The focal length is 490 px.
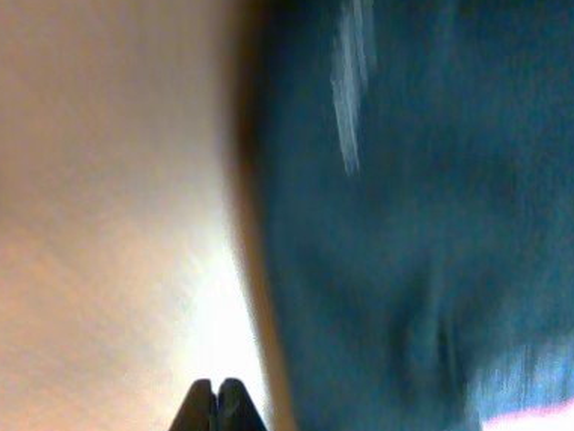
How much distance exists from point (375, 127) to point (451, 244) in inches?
2.41

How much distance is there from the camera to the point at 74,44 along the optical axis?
105 millimetres

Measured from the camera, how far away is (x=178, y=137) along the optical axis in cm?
12.3

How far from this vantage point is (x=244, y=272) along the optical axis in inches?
5.67

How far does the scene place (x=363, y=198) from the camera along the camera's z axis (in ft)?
0.532

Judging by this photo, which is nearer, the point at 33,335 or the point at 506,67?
the point at 33,335

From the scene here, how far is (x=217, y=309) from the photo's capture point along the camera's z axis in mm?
142

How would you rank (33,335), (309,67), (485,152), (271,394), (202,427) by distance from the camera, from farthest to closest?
(485,152) → (271,394) → (309,67) → (33,335) → (202,427)

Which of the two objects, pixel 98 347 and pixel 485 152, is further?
pixel 485 152

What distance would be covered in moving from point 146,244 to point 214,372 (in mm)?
49

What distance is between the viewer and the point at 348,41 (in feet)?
0.470

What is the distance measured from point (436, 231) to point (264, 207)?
74mm

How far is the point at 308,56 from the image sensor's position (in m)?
0.138

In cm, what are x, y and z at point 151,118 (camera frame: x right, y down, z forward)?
(-3.4, -2.4, 11.8)

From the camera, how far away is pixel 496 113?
0.181 meters

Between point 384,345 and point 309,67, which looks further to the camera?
point 384,345

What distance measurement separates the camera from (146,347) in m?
0.133

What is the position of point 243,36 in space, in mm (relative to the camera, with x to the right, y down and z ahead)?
(-12, -46, 126)

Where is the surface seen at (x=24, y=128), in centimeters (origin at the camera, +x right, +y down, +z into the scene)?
(-5.8, -1.9, 10.3)

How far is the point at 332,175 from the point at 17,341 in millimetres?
99

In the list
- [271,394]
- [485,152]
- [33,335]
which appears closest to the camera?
[33,335]

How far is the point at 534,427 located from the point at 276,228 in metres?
0.207

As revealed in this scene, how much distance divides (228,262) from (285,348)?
4.0cm
